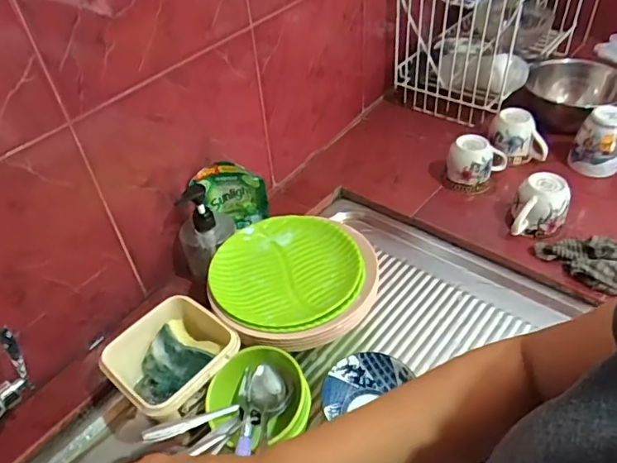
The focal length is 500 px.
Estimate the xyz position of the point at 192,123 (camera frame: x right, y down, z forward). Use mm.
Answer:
(-155, -144, 671)

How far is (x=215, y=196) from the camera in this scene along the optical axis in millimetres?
741

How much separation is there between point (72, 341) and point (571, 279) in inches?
26.57

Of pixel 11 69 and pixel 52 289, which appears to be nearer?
pixel 11 69

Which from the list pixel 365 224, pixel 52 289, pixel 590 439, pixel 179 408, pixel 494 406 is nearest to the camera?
pixel 590 439

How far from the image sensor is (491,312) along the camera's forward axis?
69.8 cm

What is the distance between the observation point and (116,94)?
0.57 meters

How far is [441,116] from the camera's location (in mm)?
1005

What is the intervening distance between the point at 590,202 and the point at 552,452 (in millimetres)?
764

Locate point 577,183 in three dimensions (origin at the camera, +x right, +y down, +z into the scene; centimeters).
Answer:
(46.0, -8.3, 85.7)

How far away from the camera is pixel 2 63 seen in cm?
46.0

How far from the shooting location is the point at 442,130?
97.3 cm

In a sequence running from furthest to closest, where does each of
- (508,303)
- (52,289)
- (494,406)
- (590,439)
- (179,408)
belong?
1. (508,303)
2. (52,289)
3. (179,408)
4. (494,406)
5. (590,439)

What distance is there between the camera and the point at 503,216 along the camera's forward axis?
0.82 metres

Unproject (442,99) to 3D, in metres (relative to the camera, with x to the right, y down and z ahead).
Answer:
(0.265, -0.260, 0.989)

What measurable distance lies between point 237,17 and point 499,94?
1.642ft

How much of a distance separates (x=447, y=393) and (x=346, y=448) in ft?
0.27

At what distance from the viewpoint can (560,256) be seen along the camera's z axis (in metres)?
0.71

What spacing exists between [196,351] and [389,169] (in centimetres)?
47.3

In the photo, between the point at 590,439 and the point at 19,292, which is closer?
the point at 590,439

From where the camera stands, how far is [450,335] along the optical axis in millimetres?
677

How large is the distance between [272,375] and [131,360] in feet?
0.61

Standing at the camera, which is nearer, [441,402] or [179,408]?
[441,402]
